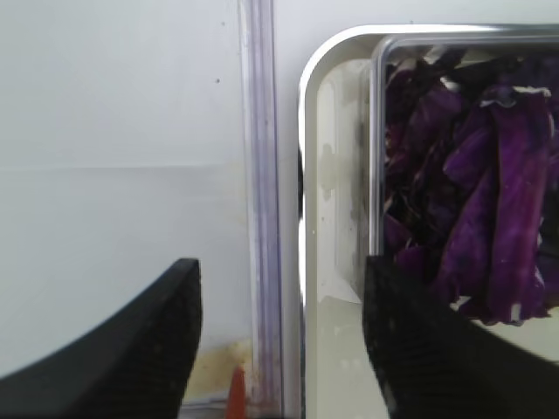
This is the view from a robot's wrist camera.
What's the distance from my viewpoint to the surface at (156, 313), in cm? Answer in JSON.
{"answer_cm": 8.6}
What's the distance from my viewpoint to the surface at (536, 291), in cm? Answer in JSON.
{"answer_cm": 18.1}
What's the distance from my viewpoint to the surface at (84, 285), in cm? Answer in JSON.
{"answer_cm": 21.5}
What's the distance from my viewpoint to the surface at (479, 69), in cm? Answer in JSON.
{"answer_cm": 18.3}
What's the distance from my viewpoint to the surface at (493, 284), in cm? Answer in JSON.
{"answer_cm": 18.1}
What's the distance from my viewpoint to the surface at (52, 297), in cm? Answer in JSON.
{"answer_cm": 21.5}
